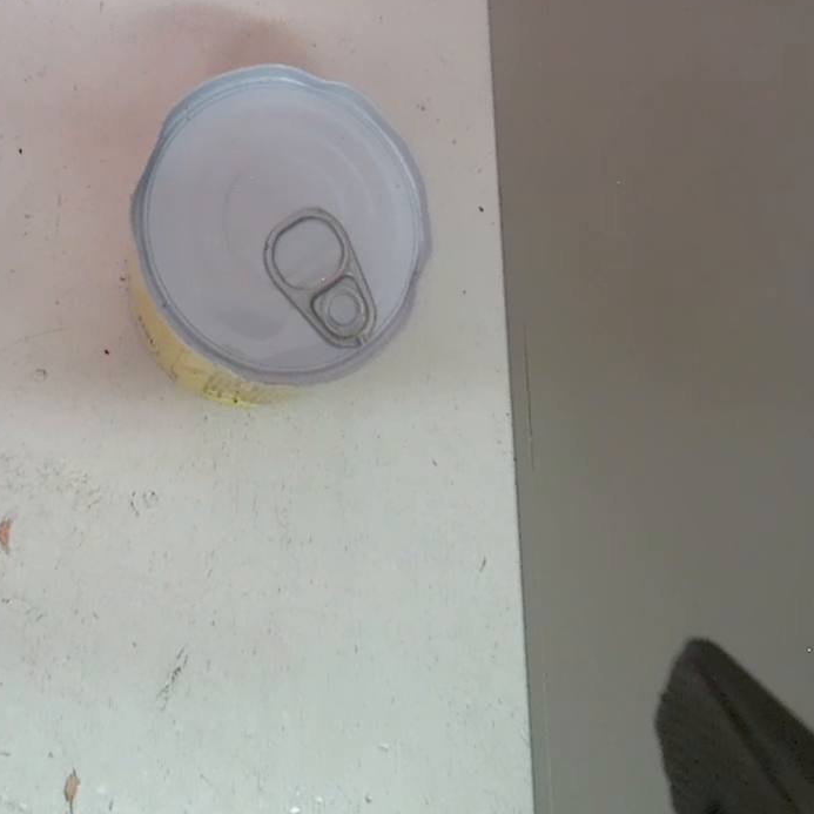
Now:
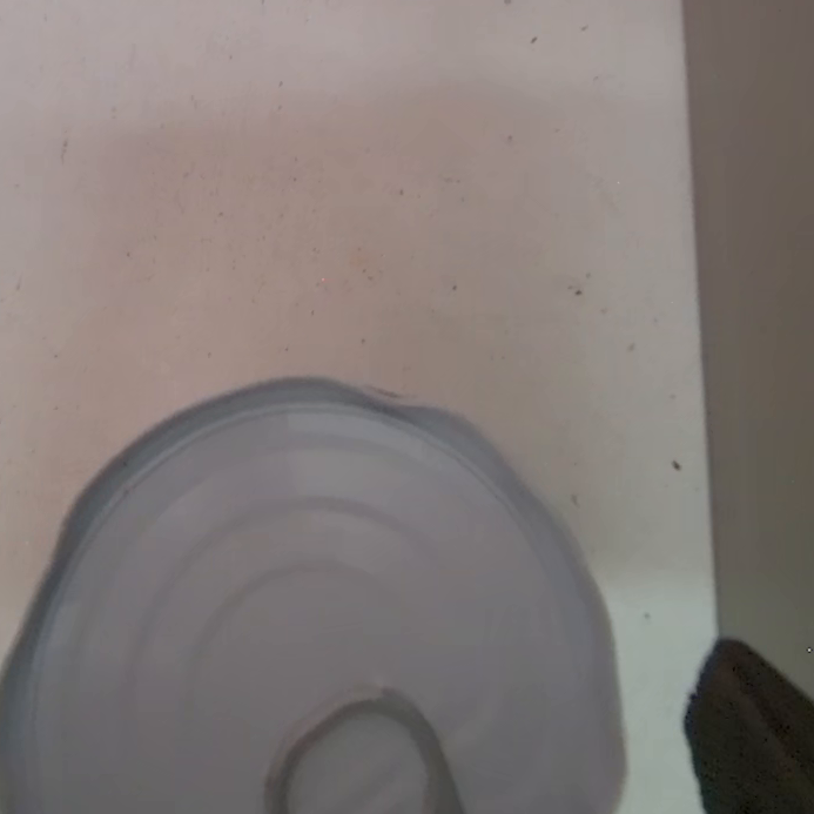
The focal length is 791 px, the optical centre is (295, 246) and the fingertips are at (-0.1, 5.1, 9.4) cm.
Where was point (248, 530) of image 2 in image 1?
[251, 134]
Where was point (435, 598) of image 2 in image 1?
[343, 172]
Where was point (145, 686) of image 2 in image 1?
[204, 197]
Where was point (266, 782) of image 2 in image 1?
[264, 247]
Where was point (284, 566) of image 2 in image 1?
[269, 151]
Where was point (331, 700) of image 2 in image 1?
[295, 213]
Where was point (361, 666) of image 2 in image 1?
[308, 199]
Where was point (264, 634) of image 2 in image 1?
[261, 182]
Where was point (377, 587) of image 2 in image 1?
[315, 165]
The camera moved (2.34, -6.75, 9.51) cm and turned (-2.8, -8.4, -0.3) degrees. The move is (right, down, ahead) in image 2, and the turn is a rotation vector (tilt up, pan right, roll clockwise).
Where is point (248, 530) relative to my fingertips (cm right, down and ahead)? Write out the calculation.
Same point in image 1: (251, 134)
Lens distortion: small
Without the rotation = (251, 134) rotated by (2.8, 8.4, 0.3) degrees = (368, 94)
Disparity in y = 94 - 530 = -436 px
Pixels from centre = 94 - 246 = -152 px
Depth = (focal length · move down - pixels from centre · move ahead) / disparity = (791 · (-6.75) - (-152) · 9.51) / (-436) = (-5339.25 - (-1445.52)) / (-436) = -3893.73 / (-436) = 8.9 cm
Right of the camera ≈ -0.5 cm
Down from the camera ≈ 3.0 cm
From the fingertips = (right, down, depth) - fingertips = (-0.5, 3.0, 8.9) - (-0.1, 5.1, 9.4) = (-0.4, -2.1, -0.5) cm
Would the fingertips close on that exact spot? no
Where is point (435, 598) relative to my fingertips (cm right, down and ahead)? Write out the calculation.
Same point in image 1: (343, 172)
Lens distortion: small
Without the rotation = (343, 172) rotated by (2.8, 8.4, 0.3) degrees = (462, 131)
Disparity in y = 131 - 598 = -467 px
Pixels from centre = 131 - 246 = -115 px
Depth = (focal length · move down - pixels from centre · move ahead) / disparity = (791 · (-6.75) - (-115) · 9.51) / (-467) = (-5339.25 - (-1093.65)) / (-467) = -4245.6 / (-467) = 9.1 cm
Right of the camera ≈ 1.6 cm
Down from the camera ≈ 3.8 cm
From the fingertips = (right, down, depth) - fingertips = (1.6, 3.8, 9.1) - (-0.1, 5.1, 9.4) = (1.7, -1.3, -0.3) cm
Would the fingertips close on that exact spot? maybe
